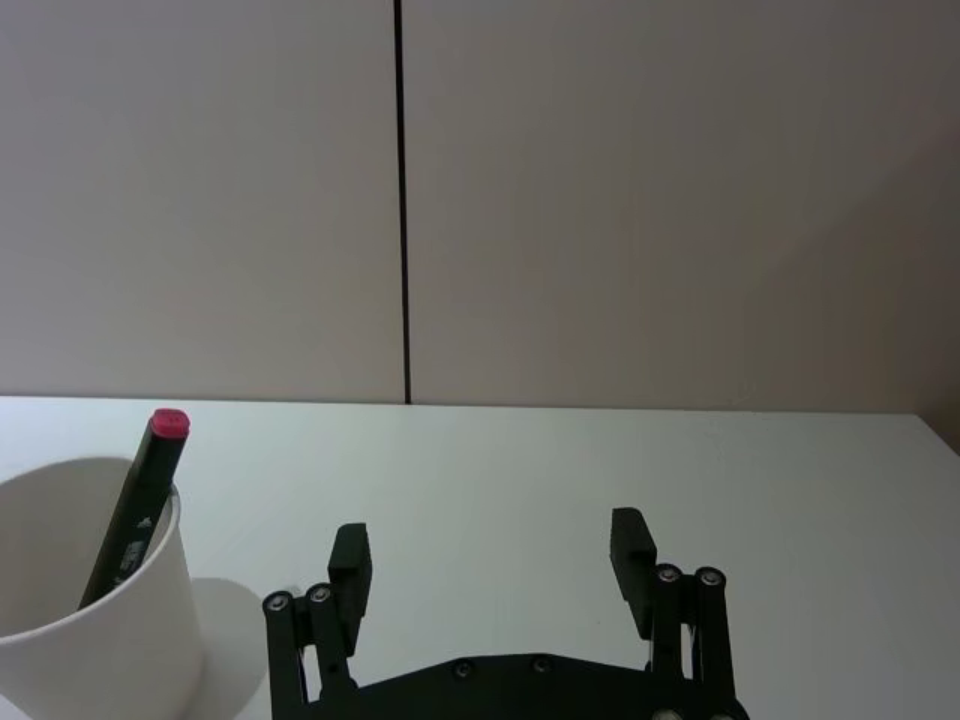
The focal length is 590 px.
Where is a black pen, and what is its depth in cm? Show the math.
Position in the image: (147, 483)
Edges: (117, 504), (157, 519)
Span in the image = sqrt((157 - 117)**2 + (519 - 504)**2) = 43 px
True span ~ 1.6 cm
Depth = focal length * true span / span in the image = 590 * 1.6 / 43 = 22.0 cm
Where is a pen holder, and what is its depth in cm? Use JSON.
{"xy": [117, 659], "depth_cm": 22.9}
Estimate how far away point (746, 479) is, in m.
0.434
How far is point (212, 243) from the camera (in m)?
0.400
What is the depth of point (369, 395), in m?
0.478
